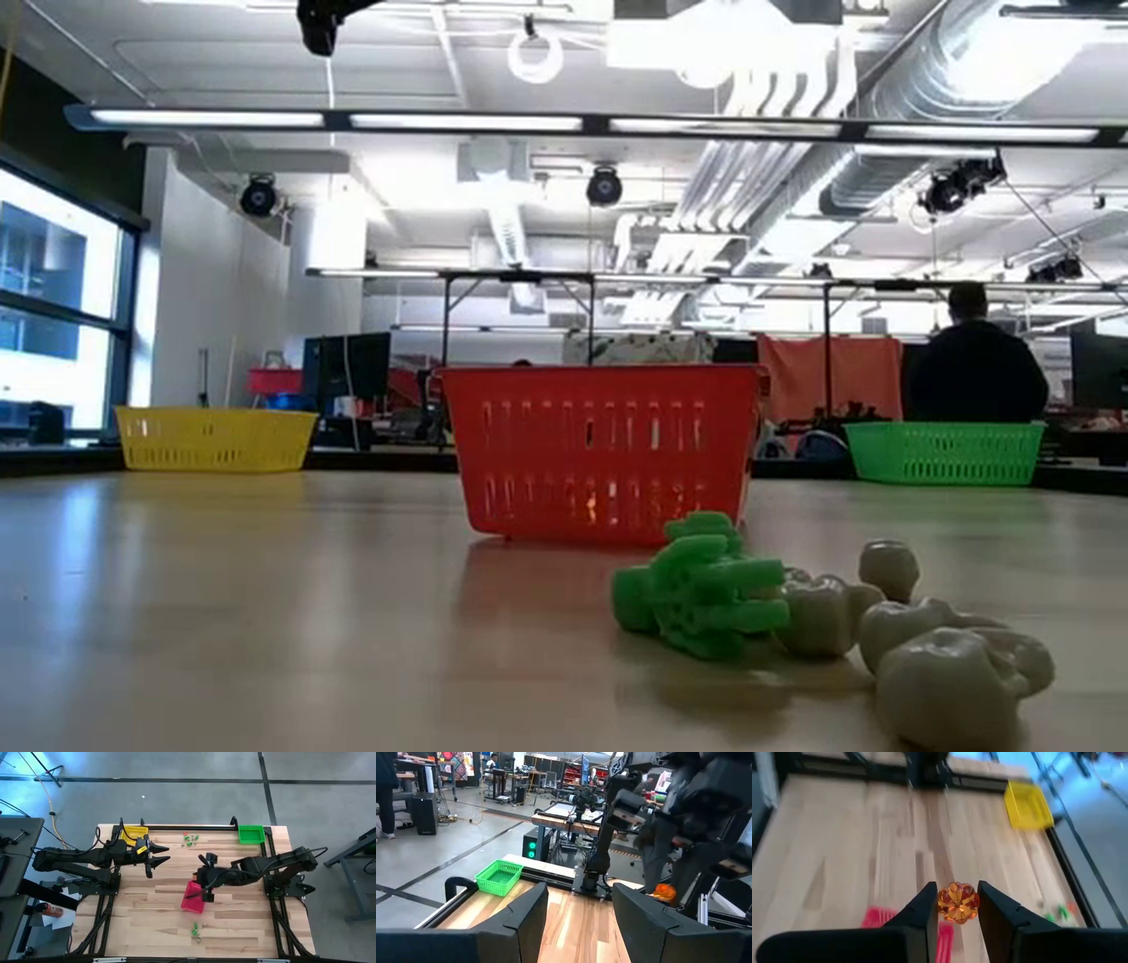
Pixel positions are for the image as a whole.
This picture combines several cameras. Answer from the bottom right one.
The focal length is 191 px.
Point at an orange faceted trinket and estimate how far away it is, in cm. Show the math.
Pixel: (957, 902)
Edge pixels: (958, 881), (958, 923)
Span in the image = 923 - 881 = 42 px
True span ≈ 2.2 cm
Depth = focal length · true span / span in the image = 191 · 2.2 / 42 = 10.0 cm
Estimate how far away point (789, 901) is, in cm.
34.7
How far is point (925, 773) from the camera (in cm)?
53.0
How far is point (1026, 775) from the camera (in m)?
0.70
